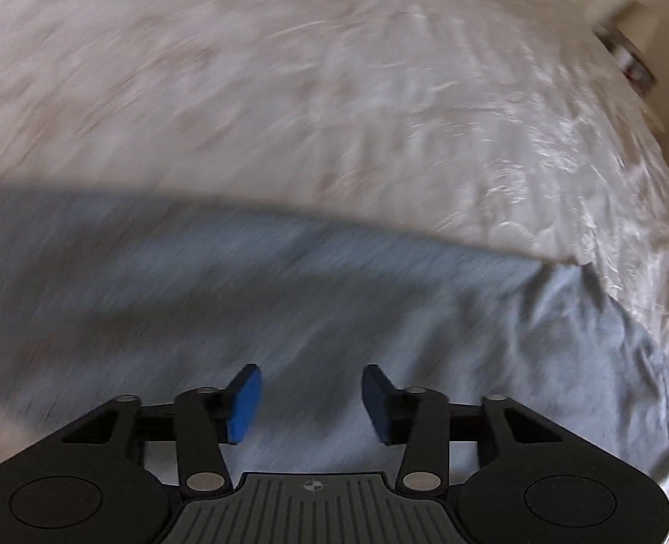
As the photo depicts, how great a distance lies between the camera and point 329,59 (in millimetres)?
303

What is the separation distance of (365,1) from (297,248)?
0.38 meters

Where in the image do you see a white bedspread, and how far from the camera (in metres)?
(266, 84), 0.266 metres

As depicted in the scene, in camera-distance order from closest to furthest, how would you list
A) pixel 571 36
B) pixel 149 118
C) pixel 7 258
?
pixel 7 258, pixel 149 118, pixel 571 36

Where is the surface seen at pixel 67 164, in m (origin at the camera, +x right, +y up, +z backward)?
(-0.177, 0.075, -0.188)

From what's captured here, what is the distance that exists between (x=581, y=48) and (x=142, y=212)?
3.704ft

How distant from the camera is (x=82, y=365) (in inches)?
6.05

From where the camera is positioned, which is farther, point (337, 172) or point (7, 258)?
point (337, 172)

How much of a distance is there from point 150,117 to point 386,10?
0.35 m

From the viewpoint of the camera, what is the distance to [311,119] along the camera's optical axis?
0.27 meters

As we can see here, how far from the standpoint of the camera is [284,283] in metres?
0.21

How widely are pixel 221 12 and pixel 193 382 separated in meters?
0.34

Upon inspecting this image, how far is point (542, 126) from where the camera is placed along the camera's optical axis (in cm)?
40.5

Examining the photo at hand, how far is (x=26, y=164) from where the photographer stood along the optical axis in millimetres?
177

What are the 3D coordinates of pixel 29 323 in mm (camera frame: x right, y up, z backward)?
(-170, -26, -149)

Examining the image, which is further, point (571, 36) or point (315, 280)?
point (571, 36)

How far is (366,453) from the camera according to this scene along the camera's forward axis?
0.18 m

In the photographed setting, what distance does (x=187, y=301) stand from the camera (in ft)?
0.61
